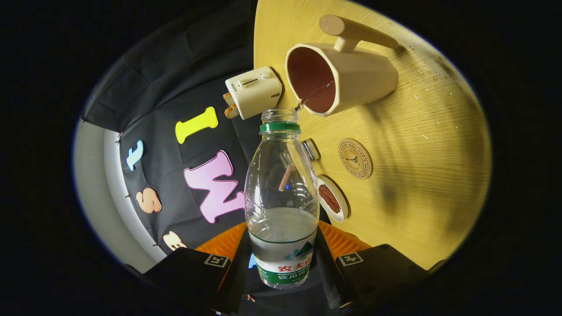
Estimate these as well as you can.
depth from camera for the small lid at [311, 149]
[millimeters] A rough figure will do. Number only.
422
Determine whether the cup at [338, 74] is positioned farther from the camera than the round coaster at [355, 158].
No.
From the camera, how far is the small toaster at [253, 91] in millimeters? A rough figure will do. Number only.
347
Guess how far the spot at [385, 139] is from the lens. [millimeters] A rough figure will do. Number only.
182
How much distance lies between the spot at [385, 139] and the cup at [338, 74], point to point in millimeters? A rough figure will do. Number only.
165
